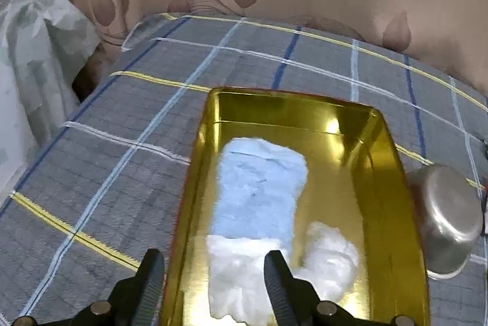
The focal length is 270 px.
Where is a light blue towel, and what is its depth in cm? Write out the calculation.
Position in the image: (260, 175)
Opposite edges: (217, 184), (296, 202)
Apparent size = sqrt((296 - 217)**2 + (202 - 184)**2) = 81 px
Physical size ~ 6.2 cm
Distance = focal length * physical size / apparent size = 270 * 6.2 / 81 = 20.7 cm
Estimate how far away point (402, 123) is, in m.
0.284
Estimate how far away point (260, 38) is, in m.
0.393
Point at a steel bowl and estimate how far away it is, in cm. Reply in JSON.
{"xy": [444, 201], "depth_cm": 17.5}
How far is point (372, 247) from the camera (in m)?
0.198
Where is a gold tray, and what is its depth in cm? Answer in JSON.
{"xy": [356, 189], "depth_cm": 23.1}
